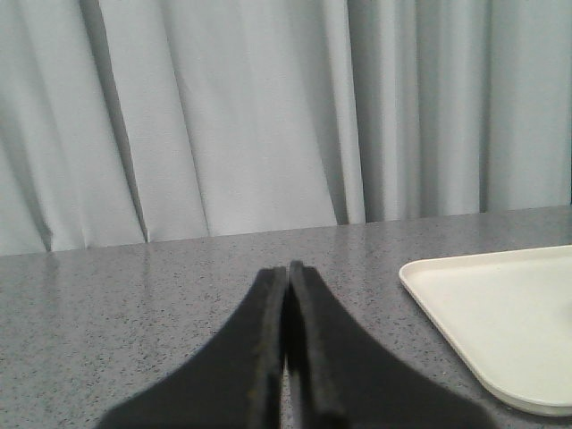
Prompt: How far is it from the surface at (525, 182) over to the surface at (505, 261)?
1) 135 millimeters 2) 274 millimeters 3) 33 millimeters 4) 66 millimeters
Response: 2) 274 millimeters

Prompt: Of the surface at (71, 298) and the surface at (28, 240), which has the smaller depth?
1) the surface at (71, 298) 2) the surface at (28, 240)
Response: 1) the surface at (71, 298)

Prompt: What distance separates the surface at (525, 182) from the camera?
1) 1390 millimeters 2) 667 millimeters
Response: 2) 667 millimeters

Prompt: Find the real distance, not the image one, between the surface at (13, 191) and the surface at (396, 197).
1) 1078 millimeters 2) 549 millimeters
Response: 2) 549 millimeters

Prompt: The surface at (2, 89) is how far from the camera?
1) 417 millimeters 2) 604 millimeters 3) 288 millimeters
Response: 2) 604 millimeters

